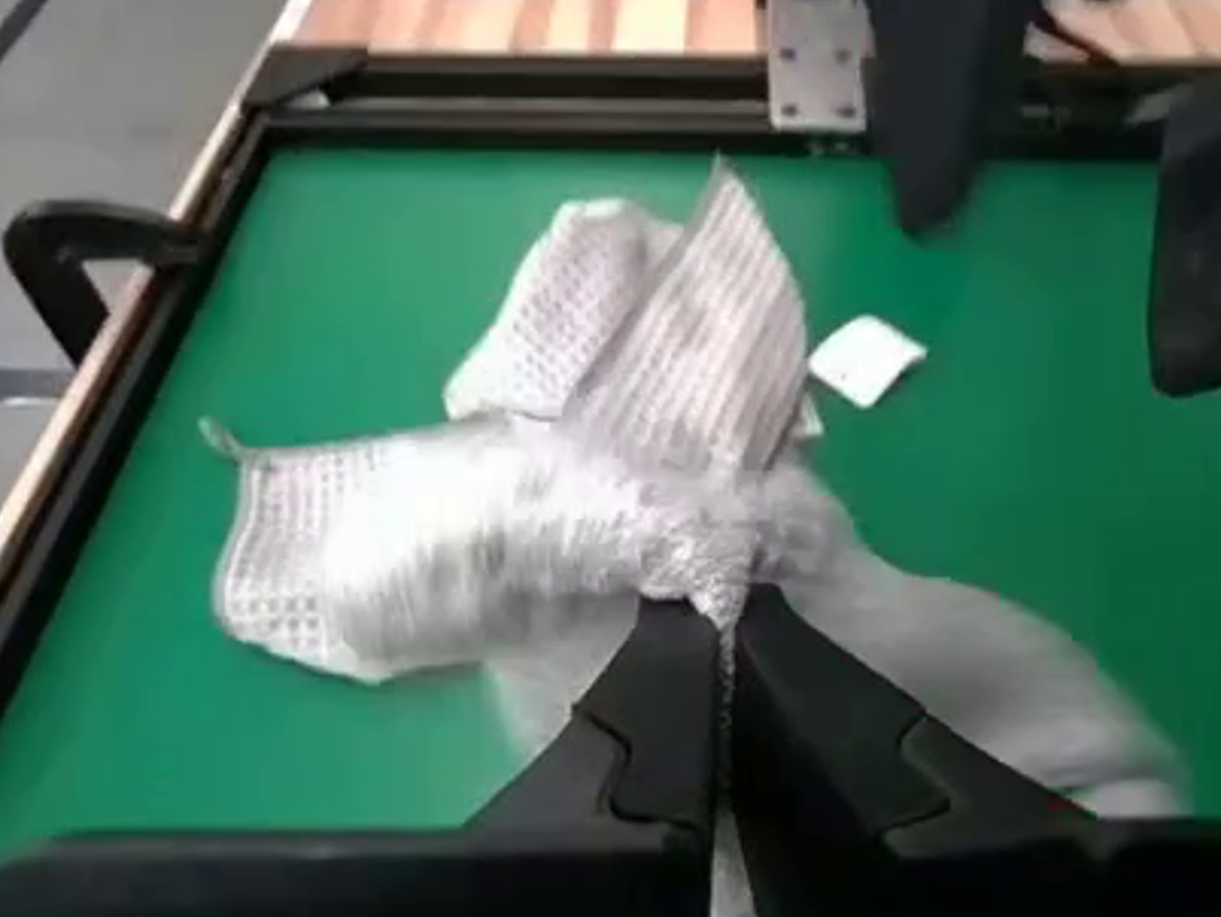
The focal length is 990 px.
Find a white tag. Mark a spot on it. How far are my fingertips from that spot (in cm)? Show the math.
Where the fingertips would meet: at (711, 640), depth ≈ 11.0 cm
White tag: at (864, 356), depth ≈ 44.2 cm
Forward = object depth - fingertip depth = 44.2 - 11.0 = 33.2 cm
Right of the fingertips ≈ 10.0 cm
Down from the fingertips ≈ -7.0 cm
Total distance = sqrt(forward^2 + right^2 + down^2) = sqrt(33.2^2 + 10.0^2 + (-7.0)^2) = 35.4 cm
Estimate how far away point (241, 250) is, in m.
0.509
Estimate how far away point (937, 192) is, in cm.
12.4
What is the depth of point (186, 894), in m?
0.035
